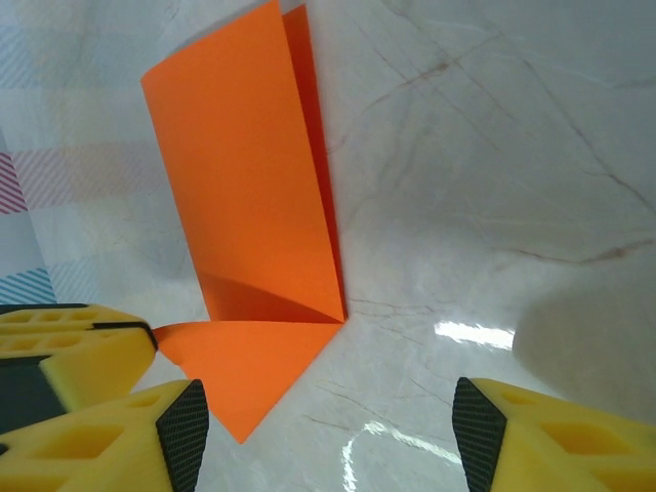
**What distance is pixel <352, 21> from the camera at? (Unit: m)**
0.106

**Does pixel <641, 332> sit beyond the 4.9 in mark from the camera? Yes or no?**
no

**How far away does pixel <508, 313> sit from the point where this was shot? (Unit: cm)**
9.7

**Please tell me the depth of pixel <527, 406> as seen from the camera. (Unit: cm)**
7.3

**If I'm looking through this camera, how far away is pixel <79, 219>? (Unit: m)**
0.360

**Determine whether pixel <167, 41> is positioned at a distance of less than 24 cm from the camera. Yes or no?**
yes

